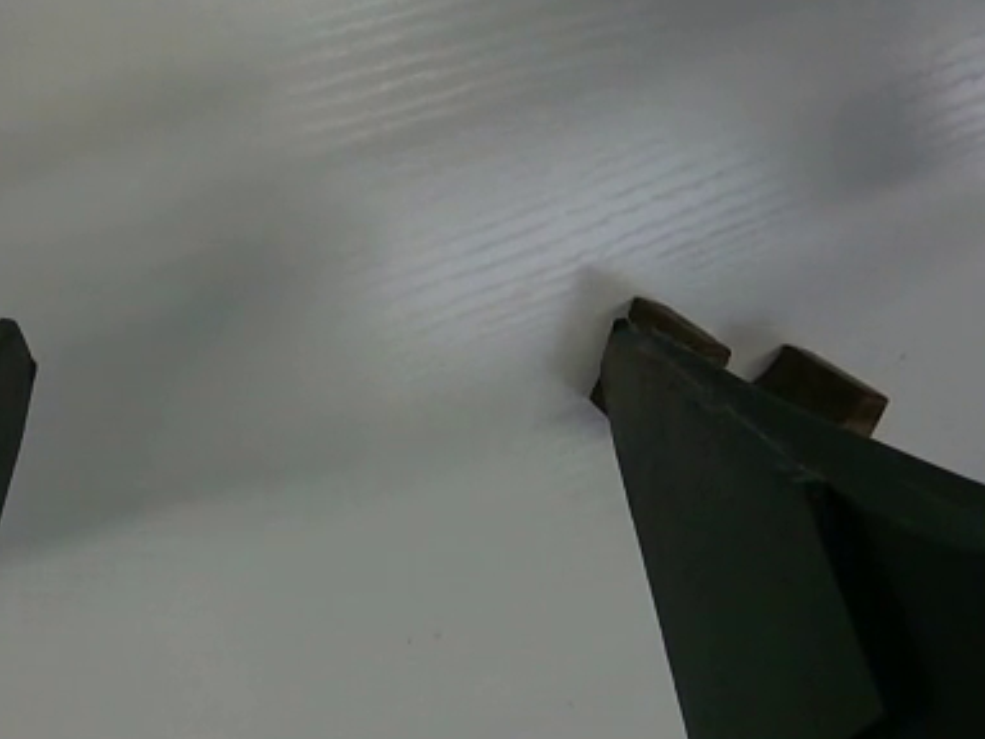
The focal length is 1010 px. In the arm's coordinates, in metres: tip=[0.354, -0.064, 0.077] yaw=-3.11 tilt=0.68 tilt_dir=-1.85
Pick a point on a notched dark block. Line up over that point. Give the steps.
Notched dark block: pixel (811, 383)
Spot straight below the gripper: (243, 236)
Error right in the image ≈ 0.141 m
Error up in the image ≈ -0.046 m
Image right, in the arm's axes = (cos(yaw), sin(yaw)) = (cos(-3.11), sin(-3.11)) = (-1.000, -0.032)
Image up, in the arm's axes = (-sin(yaw), cos(yaw)) = (0.032, -1.000)
Move = error right × image right + error up × image up = 0.141 × (-1.000, -0.032) + (-0.046) × (0.032, -1.000) = (-0.142, 0.041) m
New position = tip + move = (0.354, -0.064) + (-0.142, 0.041) = (0.212, -0.023) m
Distance to move = √((-0.142)² + 0.041²) = 0.148 m
Already lined up (within 0.02 m)? 0.148 ≥ 0.02, so no
